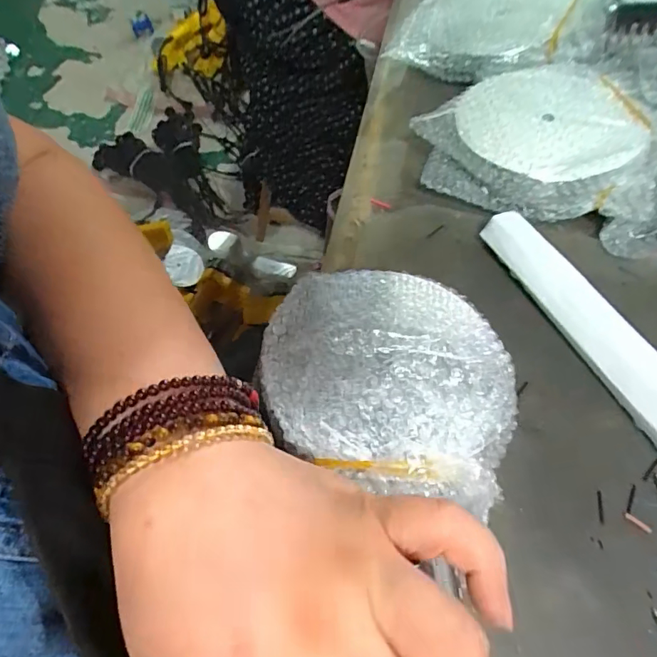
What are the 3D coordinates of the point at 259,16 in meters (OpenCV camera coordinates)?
(-0.102, -0.461, 0.721)

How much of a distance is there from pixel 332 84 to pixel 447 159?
0.54 m

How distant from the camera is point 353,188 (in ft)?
1.09

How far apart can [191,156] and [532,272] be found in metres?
1.15

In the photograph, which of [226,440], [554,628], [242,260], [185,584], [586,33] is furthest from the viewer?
[242,260]

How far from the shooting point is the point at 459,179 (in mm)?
322

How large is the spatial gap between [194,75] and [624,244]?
1.39 m

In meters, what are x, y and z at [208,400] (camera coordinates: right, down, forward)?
(-0.044, 0.026, 0.178)

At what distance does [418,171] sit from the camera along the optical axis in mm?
335

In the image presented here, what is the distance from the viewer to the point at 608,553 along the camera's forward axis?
0.708 feet

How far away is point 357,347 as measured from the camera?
0.773 ft

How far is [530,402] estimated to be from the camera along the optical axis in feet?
0.86

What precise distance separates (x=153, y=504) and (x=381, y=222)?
0.735 feet

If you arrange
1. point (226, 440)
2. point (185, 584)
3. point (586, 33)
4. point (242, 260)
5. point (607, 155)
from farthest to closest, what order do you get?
point (242, 260) → point (586, 33) → point (607, 155) → point (226, 440) → point (185, 584)

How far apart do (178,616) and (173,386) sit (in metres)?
0.07

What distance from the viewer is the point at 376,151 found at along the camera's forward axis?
0.35m

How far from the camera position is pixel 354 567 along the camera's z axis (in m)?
0.14

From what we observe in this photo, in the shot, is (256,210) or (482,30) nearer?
(482,30)

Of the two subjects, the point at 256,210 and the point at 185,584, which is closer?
the point at 185,584

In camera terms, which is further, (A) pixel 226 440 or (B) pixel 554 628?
(B) pixel 554 628

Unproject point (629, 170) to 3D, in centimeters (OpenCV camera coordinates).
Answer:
(18.2, -9.5, 29.5)

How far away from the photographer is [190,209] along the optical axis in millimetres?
1274

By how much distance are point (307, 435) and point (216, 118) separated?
1.37m
